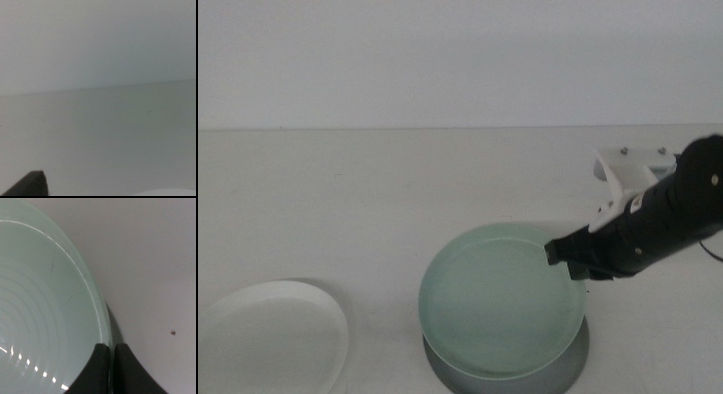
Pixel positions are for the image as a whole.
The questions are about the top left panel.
Query: How far back from the lens is the spot at pixel (x=177, y=69)?
Result: 65.4 centimetres
Query: Based on this photo, what's the distance between the spot at pixel (x=183, y=42) and the spot at pixel (x=66, y=43)?
Result: 22.9 centimetres
Query: What's the z-distance of the spot at pixel (x=183, y=117) from the camera?
Result: 52.4 centimetres
Query: What distance separates the spot at pixel (x=66, y=43) from the camera?
Result: 62.7 centimetres
Query: what is distance of the spot at pixel (x=2, y=123) to the camera
Result: 57.2 centimetres
Query: Report the point-to-point distance between the spot at pixel (x=183, y=117) and the spot at pixel (x=2, y=123).
Result: 30.8 centimetres
Query: Need depth of the spot at pixel (x=183, y=42) from the camera.
Result: 62.9 centimetres
